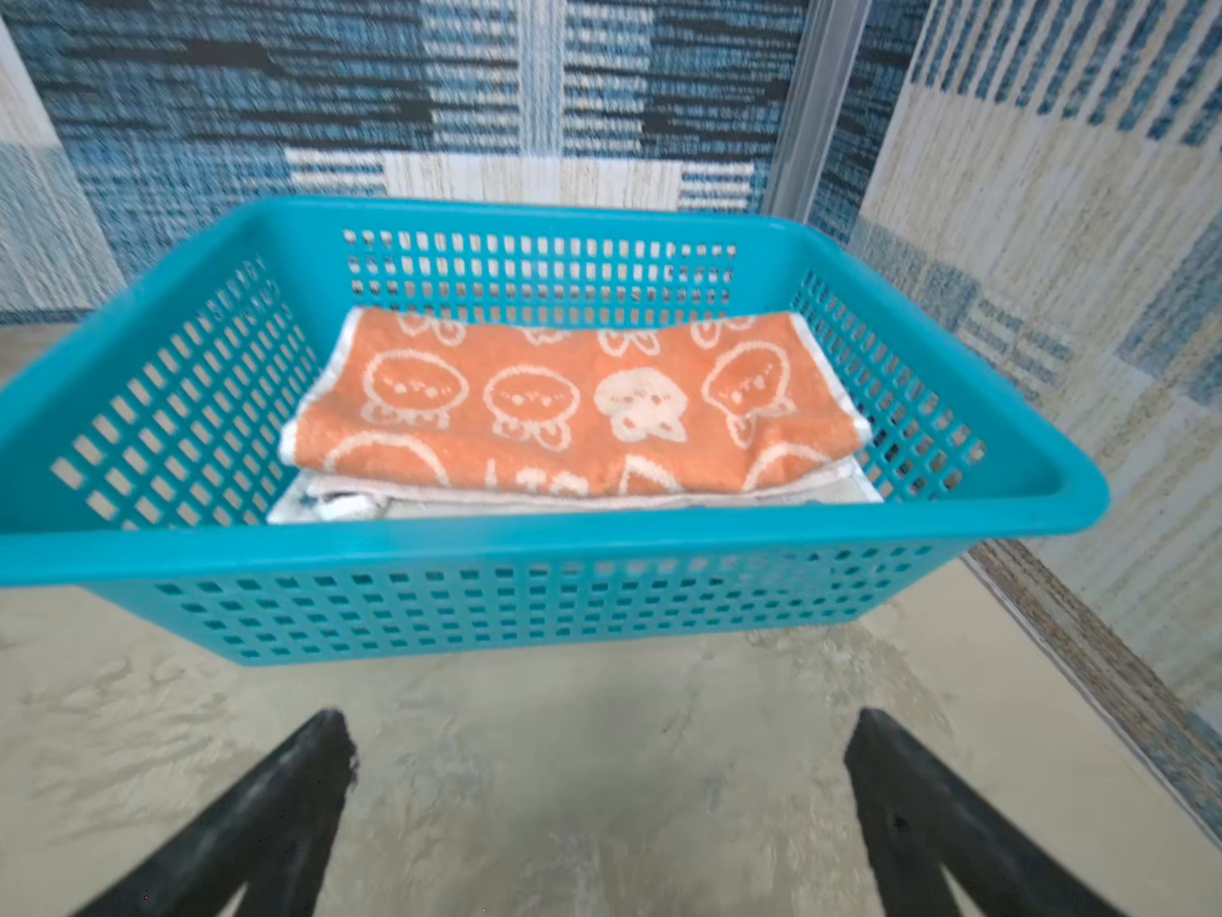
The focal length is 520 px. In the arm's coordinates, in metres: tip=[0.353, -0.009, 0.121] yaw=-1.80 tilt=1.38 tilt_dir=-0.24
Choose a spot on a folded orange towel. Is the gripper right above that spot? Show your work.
Folded orange towel: pixel (573, 398)
Spot straight below the gripper: below the picture
Gap right in the picture ≈ -0.008 m
Gap up in the picture ≈ 0.193 m
Picture right, in the arm's axes = (cos(yaw), sin(yaw)) = (cos(-1.80), sin(-1.80)) = (-0.227, -0.974)
Picture up, in the arm's axes = (-sin(yaw), cos(yaw)) = (0.974, -0.227)
Move = gap right × picture right + gap up × picture up = -0.008 × (-0.227, -0.974) + 0.193 × (0.974, -0.227) = (0.190, -0.036) m
New position = tip + move = (0.353, -0.009) + (0.190, -0.036) = (0.543, -0.045) m
Length of the move = √(0.190² + (-0.036)²) = 0.193 m
Lined up (within 0.02 m)? 0.193 ≥ 0.02, so no
